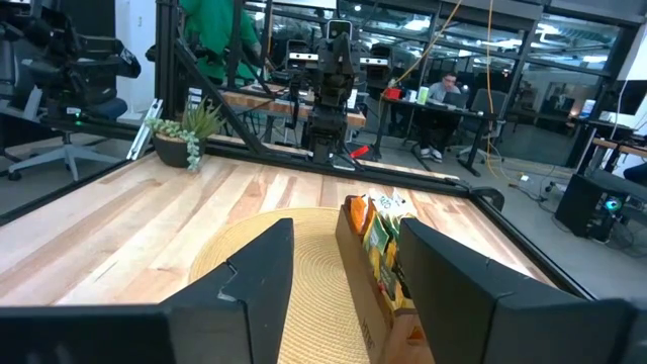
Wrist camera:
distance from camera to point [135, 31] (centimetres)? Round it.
Somewhere near 320 centimetres.

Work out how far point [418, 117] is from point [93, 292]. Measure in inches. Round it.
The distance is about 180 inches.

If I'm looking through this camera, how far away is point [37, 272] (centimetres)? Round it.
Estimated at 32 centimetres.

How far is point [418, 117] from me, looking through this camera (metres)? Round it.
Approximately 4.49 metres.

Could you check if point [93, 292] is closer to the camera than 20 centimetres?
no

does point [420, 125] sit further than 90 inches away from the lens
yes

